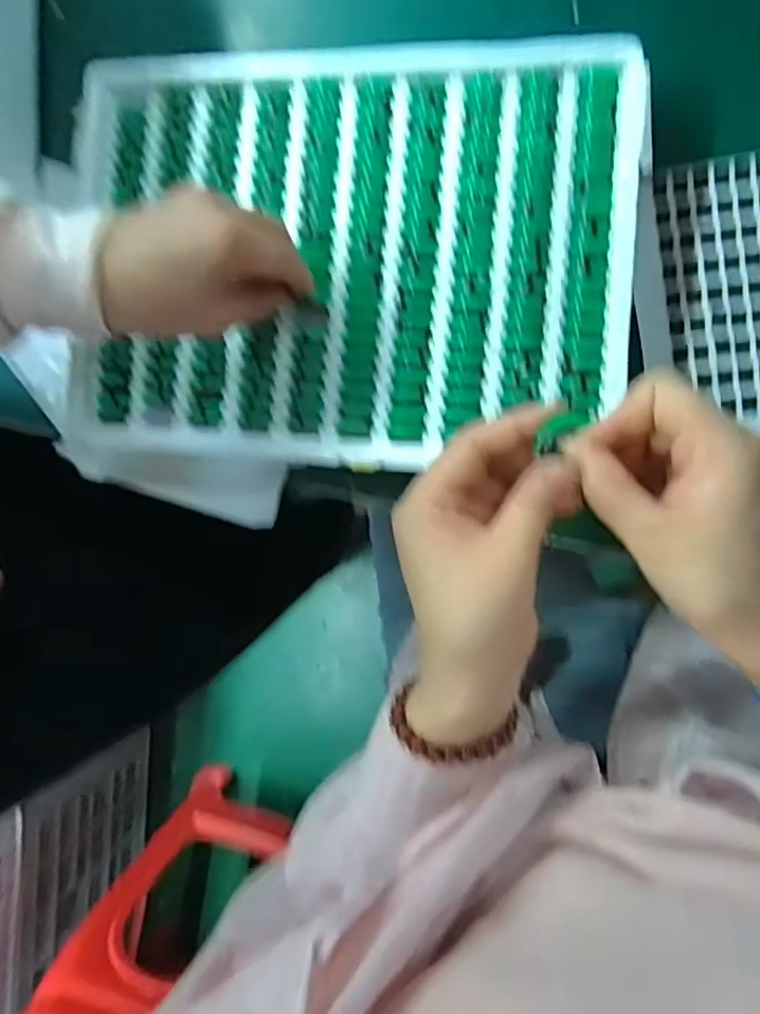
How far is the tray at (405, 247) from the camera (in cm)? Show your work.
Edge pixels: (77, 168), (644, 168)
Real size: about 35.6 cm
Apparent size = 644 - 77 = 567 px
Focal length: about 640 px
Depth = focal length * real size / apparent size = 640 * 35.6 / 567 = 40.2 cm
